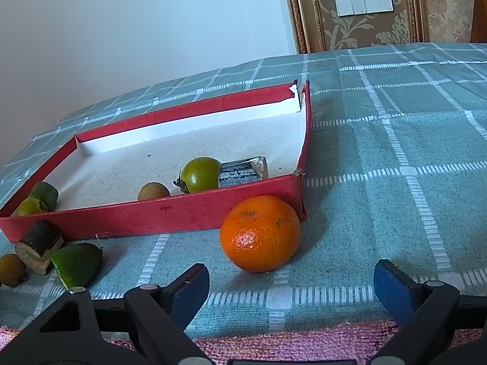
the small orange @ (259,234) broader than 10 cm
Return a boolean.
False

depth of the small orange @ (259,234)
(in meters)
0.167 m.

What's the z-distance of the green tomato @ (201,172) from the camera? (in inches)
9.2 in.

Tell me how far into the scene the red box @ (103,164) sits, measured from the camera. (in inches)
13.7 in.

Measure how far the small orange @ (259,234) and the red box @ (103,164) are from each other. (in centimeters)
28.4 cm.

